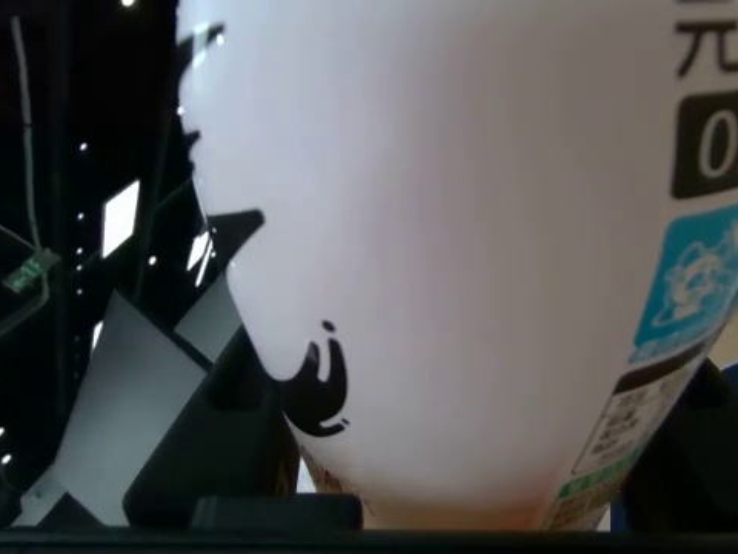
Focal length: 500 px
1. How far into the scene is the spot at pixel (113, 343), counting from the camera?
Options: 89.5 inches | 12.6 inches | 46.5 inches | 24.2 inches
24.2 inches
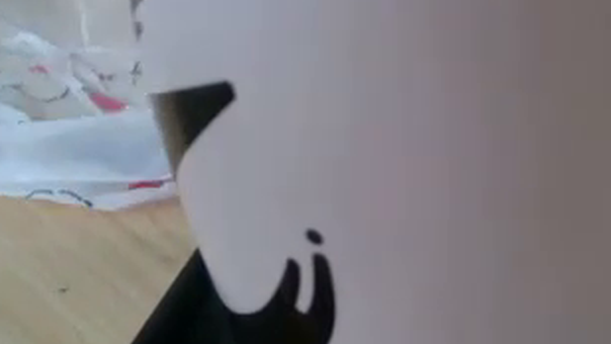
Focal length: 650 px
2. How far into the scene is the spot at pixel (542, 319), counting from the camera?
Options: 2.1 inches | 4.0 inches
2.1 inches
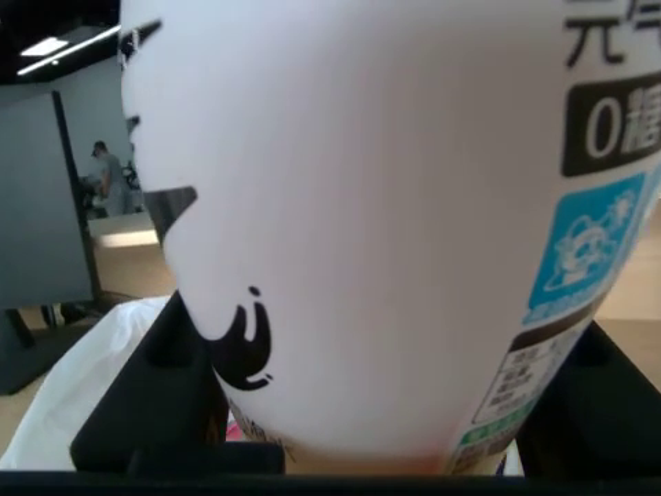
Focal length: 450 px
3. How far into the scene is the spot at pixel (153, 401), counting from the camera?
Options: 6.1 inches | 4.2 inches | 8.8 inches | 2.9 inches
2.9 inches
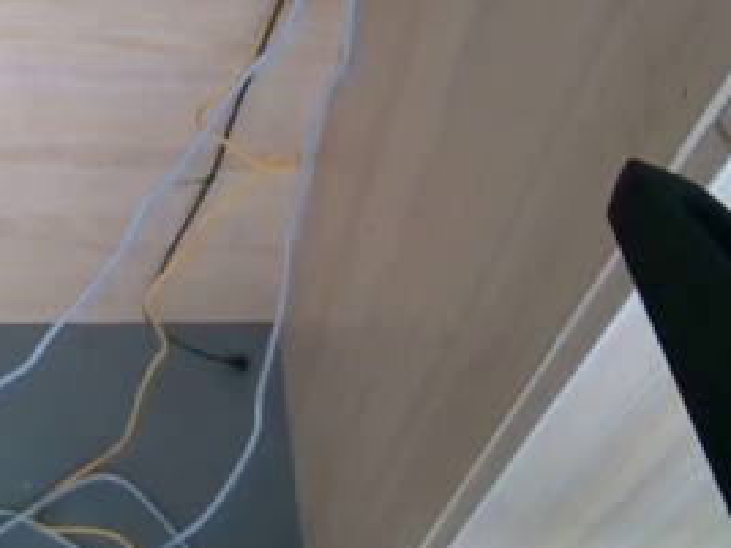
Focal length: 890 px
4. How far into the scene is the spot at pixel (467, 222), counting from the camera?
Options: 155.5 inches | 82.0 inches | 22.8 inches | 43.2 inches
22.8 inches
